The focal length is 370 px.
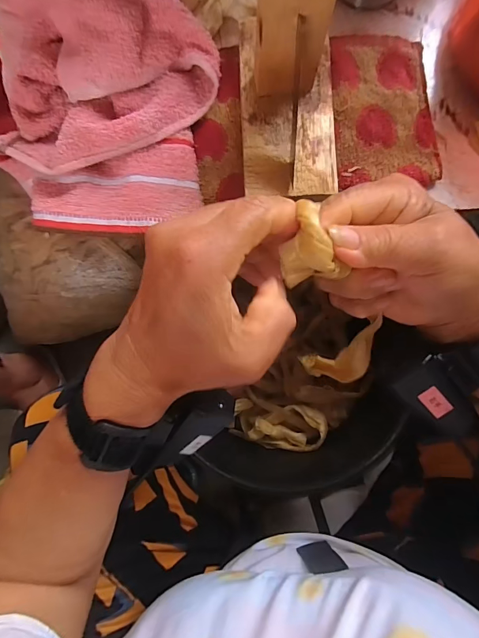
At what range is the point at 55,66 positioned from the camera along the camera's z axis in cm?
26.7

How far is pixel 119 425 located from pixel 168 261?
95mm

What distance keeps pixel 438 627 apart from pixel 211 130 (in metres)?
0.367

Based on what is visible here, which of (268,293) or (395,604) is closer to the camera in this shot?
(268,293)

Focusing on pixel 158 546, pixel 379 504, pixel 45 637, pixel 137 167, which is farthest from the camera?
pixel 379 504

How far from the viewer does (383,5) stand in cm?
30.5

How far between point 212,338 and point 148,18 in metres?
0.260

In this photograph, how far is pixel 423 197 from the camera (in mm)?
195

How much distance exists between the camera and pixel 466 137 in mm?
303

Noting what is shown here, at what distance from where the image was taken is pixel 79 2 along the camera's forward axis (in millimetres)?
247

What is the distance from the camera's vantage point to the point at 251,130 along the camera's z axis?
0.925 feet

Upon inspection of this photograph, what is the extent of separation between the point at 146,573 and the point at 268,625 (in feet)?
0.483

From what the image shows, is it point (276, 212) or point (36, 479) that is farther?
point (36, 479)

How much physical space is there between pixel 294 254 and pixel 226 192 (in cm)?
13.9

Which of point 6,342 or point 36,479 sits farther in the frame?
point 6,342

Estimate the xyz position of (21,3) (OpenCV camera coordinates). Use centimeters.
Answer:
(-15.6, -22.6, 25.9)

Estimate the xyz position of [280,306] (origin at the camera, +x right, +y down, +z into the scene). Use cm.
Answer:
(2.0, -0.7, 18.1)

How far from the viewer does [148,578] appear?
1.068 ft

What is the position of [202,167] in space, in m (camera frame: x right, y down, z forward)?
(-0.030, -0.124, 0.299)

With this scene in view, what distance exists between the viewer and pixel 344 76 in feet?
0.984

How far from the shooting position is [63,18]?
10.39 inches

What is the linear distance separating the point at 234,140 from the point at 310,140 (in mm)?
62

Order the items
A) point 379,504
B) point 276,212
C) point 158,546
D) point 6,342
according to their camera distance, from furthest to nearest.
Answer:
point 6,342 → point 379,504 → point 158,546 → point 276,212
